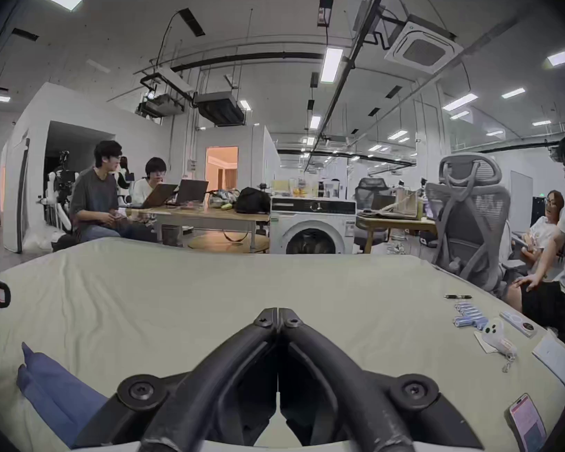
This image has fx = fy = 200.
Not the pixel distance, the real one: how far is the spot at pixel [400, 124] from the spot at pixel [265, 205]? I need it in centimeters. Reply in plain English. Answer: From the spot at pixel [400, 124] to the spot at pixel [265, 205] it is 781.9 cm.
I'm trying to figure out how much farther back the spot at pixel [400, 124] is than the spot at pixel [119, 263]. Any idea? I need it in centimeters. Reply in plain English. Answer: Compared with the spot at pixel [119, 263], the spot at pixel [400, 124] is farther from the lens by 556.3 cm.
Is the spot at pixel [128, 143] or the spot at pixel [419, 305] the nearer one? Reply in plain English. Answer: Measured from the camera, the closer of the spot at pixel [128, 143] and the spot at pixel [419, 305] is the spot at pixel [419, 305].
Camera-to-spot at pixel [325, 326] range? I need it in centimeters. Reply in plain English. Answer: Looking through the camera, the spot at pixel [325, 326] is about 41.3 cm away.
